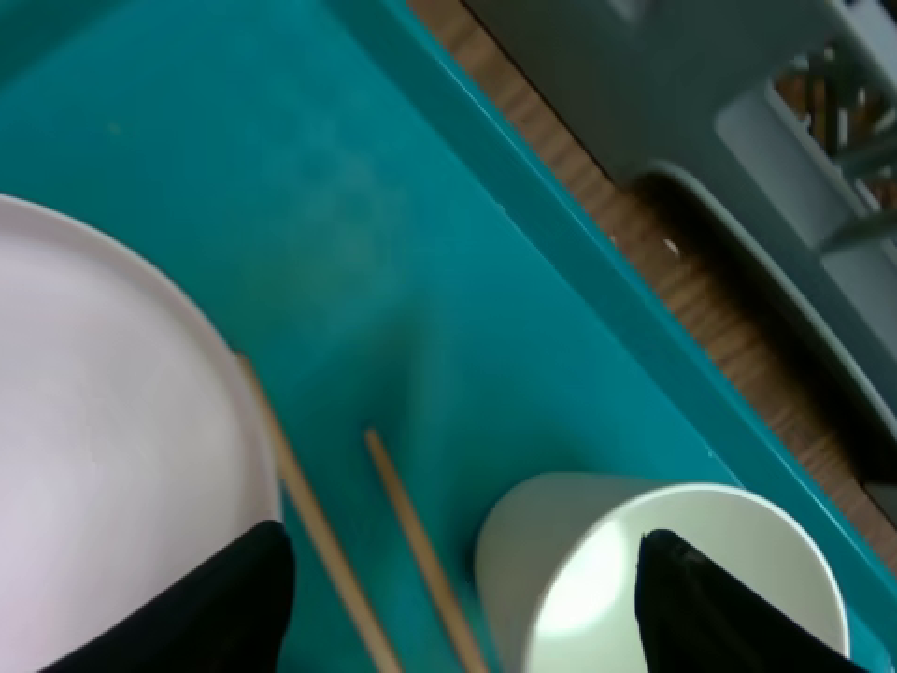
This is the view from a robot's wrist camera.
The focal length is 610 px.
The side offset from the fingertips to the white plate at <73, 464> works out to 11.4 cm left.
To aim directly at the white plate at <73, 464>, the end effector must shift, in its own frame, down.
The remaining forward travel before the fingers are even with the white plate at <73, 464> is 7.0 cm.
